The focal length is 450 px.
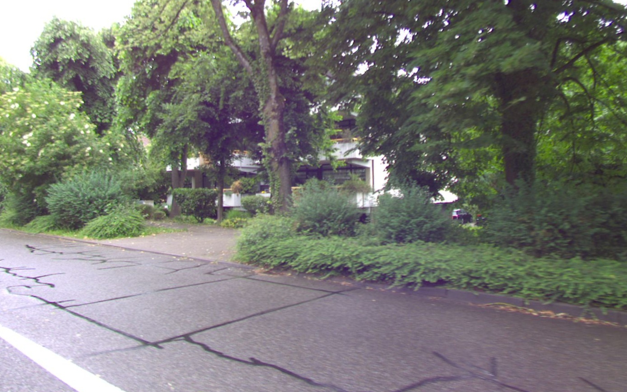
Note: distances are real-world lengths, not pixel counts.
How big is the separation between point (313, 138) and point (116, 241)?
909 cm

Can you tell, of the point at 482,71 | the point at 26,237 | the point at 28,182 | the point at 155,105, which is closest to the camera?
the point at 482,71

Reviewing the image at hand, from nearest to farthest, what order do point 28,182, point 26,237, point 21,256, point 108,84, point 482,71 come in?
point 482,71, point 21,256, point 26,237, point 28,182, point 108,84

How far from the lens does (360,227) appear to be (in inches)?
374

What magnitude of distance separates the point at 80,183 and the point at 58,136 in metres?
2.01

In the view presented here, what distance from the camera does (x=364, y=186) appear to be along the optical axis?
85.5 ft

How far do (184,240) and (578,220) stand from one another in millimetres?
10638

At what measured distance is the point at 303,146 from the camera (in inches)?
696

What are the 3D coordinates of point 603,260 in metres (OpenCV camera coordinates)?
(4.37, 0.95, 7.21)

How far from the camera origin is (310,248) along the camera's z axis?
845 cm

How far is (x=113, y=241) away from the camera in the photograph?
13.6 meters

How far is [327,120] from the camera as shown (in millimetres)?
19434

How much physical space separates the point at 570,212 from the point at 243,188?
2640cm

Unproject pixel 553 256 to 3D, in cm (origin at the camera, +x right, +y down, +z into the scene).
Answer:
(355, 87, 702)

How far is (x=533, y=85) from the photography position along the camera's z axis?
422 inches

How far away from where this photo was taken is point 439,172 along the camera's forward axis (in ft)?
57.7

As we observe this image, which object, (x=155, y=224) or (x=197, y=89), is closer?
(x=197, y=89)

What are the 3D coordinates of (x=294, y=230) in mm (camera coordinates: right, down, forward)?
(-412, 698, 9580)

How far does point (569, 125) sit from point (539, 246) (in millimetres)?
10668

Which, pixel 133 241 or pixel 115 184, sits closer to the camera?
pixel 133 241

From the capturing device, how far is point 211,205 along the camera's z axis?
19.3 metres

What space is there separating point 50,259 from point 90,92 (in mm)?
17598

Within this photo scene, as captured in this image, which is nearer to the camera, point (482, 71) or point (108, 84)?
point (482, 71)
